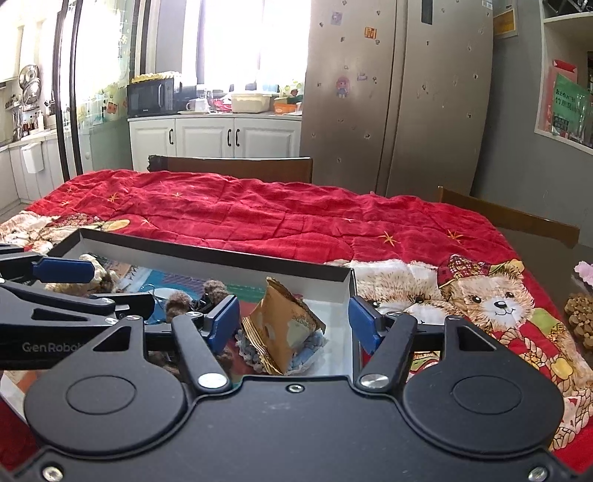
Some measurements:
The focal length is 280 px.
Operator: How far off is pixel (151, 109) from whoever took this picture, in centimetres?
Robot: I'd estimate 166.1 centimetres.
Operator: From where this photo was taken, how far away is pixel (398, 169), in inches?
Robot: 48.7 inches or so.
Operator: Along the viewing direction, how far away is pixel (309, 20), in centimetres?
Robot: About 97.5 centimetres from the camera.
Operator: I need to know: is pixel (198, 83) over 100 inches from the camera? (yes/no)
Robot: No
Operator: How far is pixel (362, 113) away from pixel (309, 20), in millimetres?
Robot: Estimated: 514 millimetres.
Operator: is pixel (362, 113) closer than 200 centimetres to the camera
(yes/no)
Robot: Yes
